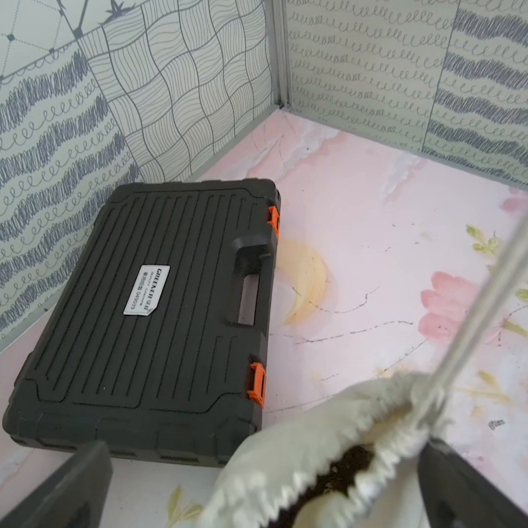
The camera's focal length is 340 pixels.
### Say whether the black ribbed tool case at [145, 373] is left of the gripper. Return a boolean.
true

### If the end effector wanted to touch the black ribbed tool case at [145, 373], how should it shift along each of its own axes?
left by 12.7 centimetres, down by 16.9 centimetres, forward by 21.4 centimetres

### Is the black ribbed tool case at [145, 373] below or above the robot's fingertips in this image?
above

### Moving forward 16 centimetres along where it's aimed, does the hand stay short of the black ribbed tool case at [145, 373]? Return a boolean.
true

